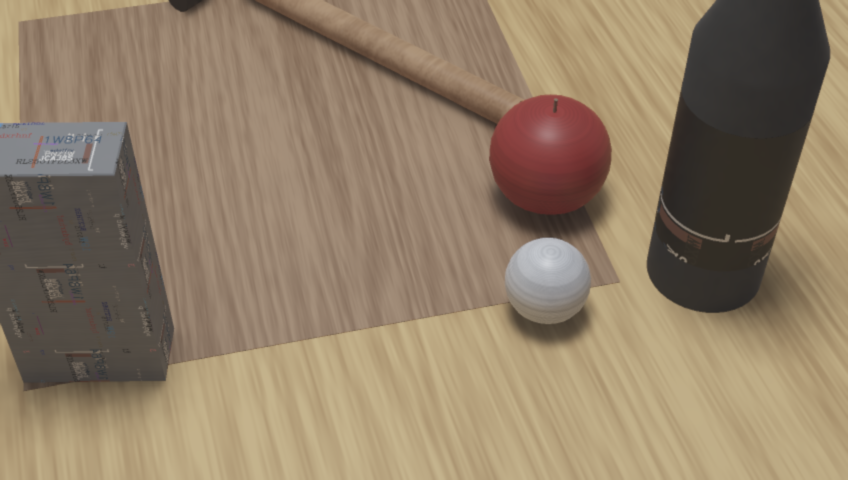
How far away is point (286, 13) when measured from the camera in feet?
3.22

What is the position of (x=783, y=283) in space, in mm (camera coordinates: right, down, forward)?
(237, 29, 796)

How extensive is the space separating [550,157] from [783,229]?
0.18 metres

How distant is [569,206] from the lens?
31.75 inches

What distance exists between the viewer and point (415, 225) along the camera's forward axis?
2.726 feet

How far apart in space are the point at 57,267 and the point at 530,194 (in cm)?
30.8

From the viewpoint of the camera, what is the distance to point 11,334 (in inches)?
27.65

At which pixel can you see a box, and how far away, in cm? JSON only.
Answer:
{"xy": [79, 257], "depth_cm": 65.6}

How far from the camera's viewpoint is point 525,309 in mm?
745

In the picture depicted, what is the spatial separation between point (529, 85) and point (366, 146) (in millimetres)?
144

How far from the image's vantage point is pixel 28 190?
619 mm

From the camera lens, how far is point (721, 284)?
758 mm

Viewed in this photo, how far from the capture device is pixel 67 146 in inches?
24.66

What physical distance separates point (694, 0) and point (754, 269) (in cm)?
34.1

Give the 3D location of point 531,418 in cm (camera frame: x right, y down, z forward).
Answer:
(6.4, 10.7, 72.0)

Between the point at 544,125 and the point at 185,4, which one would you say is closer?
the point at 544,125

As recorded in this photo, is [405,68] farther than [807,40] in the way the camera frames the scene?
Yes

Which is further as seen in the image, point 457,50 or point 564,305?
point 457,50
